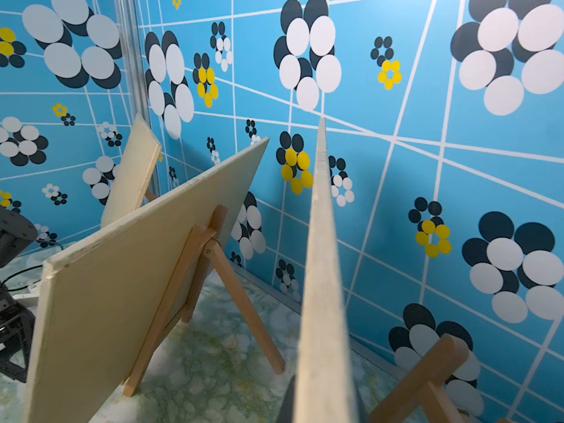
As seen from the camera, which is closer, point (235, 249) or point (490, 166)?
point (490, 166)

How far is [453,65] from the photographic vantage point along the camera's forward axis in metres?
0.373

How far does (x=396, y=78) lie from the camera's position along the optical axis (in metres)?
0.427

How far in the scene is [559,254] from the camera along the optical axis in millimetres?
335

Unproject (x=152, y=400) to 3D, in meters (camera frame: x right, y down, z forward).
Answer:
(-0.189, 0.261, 0.486)

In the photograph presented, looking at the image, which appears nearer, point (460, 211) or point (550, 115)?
point (550, 115)

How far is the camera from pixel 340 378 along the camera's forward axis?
7.2 cm

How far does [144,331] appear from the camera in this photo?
0.432m

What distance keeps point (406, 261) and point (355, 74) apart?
0.913 feet

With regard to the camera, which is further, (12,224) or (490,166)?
(12,224)

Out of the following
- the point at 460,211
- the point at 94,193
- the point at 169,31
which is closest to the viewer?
the point at 460,211

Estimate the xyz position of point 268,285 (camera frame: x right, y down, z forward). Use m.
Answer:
(-0.028, 0.162, 0.749)

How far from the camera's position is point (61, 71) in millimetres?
855

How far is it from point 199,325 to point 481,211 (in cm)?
52.0

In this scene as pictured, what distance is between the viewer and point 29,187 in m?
0.874

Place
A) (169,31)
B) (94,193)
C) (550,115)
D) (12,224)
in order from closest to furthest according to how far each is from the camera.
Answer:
(550,115), (12,224), (169,31), (94,193)

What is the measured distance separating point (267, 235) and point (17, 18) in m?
0.742

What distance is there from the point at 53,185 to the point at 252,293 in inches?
24.83

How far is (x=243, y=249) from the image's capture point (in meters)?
0.791

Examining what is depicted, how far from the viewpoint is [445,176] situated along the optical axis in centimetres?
40.7

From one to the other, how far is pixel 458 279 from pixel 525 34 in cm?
28.6

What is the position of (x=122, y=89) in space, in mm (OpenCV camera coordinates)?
(-457, -330, 956)

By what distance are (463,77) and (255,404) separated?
0.506 m
